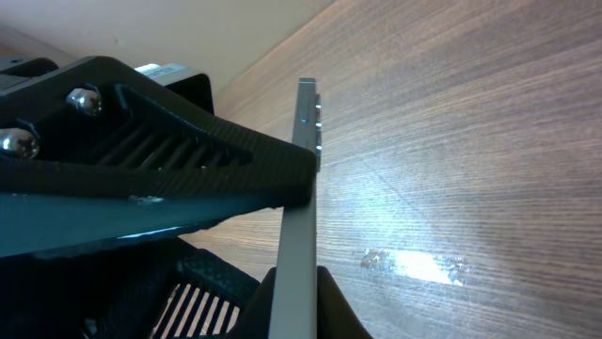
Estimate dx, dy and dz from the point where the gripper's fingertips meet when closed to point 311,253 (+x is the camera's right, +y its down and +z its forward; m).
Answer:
(0.003, -0.017, -0.029)

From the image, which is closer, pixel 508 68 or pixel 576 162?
pixel 576 162

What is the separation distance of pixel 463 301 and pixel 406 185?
0.10m

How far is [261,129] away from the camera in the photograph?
1.716 ft

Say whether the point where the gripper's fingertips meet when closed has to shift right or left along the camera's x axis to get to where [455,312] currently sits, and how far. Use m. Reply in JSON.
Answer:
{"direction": "right", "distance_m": 0.105}

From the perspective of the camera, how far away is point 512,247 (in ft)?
0.62

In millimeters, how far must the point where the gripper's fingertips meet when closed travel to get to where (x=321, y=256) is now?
227

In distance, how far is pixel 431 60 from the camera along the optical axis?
0.944 feet

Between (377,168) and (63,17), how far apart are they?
0.72 meters

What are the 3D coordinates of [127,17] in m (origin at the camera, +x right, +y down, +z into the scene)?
(-0.333, -0.295, 0.590)

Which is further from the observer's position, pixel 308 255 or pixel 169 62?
pixel 169 62

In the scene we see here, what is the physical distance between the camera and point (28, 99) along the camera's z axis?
2.73 inches

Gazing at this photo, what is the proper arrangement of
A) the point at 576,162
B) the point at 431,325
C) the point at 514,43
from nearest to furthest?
the point at 576,162 → the point at 431,325 → the point at 514,43

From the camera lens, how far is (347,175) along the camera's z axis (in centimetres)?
32.3

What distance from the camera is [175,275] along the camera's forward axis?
131 millimetres

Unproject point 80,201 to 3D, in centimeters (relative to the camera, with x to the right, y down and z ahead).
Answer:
(-3.9, 0.6, 5.4)

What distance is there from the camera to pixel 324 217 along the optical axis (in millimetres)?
330

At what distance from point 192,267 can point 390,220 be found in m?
0.18

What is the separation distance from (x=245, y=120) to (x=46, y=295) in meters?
0.52

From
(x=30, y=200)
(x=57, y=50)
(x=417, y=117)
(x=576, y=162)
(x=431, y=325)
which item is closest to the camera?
(x=30, y=200)

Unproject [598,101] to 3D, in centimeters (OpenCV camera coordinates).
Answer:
(17.9, -4.0, 18.0)

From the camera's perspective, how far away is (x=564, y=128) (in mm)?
188

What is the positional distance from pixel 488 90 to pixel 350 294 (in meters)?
0.20

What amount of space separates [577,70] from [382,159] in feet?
0.49

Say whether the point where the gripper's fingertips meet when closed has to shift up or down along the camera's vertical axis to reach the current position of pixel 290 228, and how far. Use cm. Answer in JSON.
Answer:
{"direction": "up", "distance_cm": 2.1}

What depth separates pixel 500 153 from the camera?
21.2cm

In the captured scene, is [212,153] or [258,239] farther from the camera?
[258,239]
